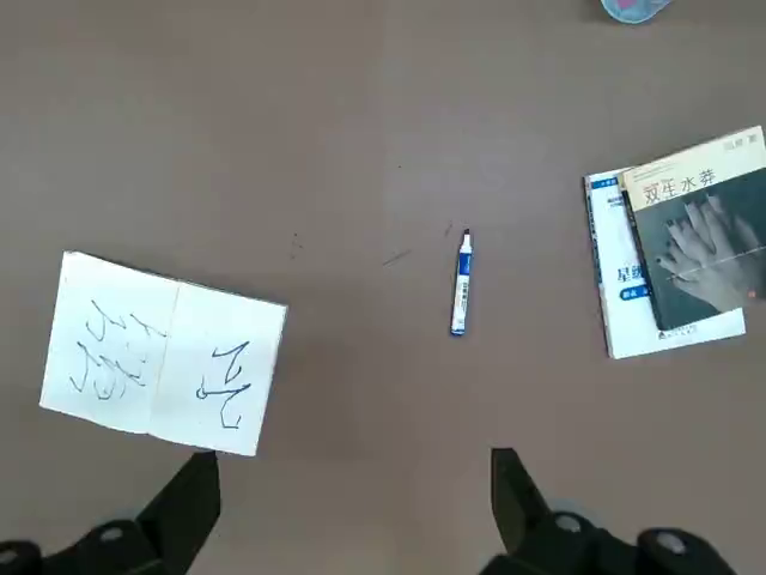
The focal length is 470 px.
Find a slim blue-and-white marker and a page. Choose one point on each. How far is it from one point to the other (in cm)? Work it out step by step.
Slim blue-and-white marker: at (467, 252), depth ≈ 58.1 cm
Page: at (113, 314), depth ≈ 59.2 cm
Offset in the image plane ≈ 45.9 cm
Depth offset = 59.2 − 58.1 = 1.1 cm
Total distance = √(offset in the image plane² + depth offset²) = √(45.9² + 1.1²) = 45.9 cm
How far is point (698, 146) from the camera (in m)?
0.543
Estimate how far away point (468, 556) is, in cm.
64.6
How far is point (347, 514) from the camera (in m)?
0.638
